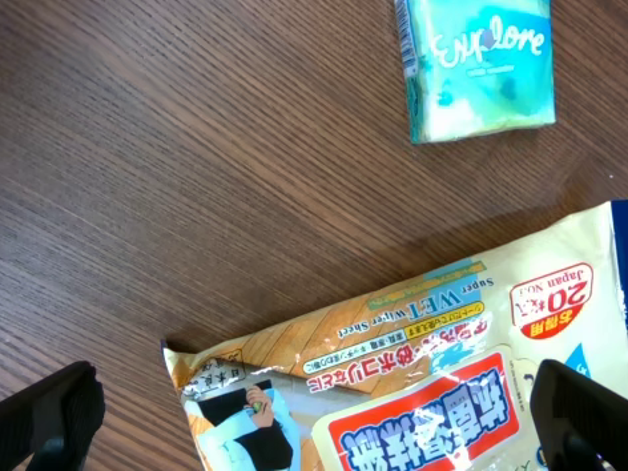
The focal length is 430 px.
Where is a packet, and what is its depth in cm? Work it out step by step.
Pixel: (474, 36)
Opposite edges: (404, 68), (551, 60)
Apparent size = √((551 - 404)² + (68 - 60)²) = 147 px
Physical size ≈ 5.5 cm
Depth = focal length × physical size / apparent size = 430 × 5.5 / 147 = 16.1 cm
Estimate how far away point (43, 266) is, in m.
0.191
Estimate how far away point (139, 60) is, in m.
0.174
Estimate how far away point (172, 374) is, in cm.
19.0
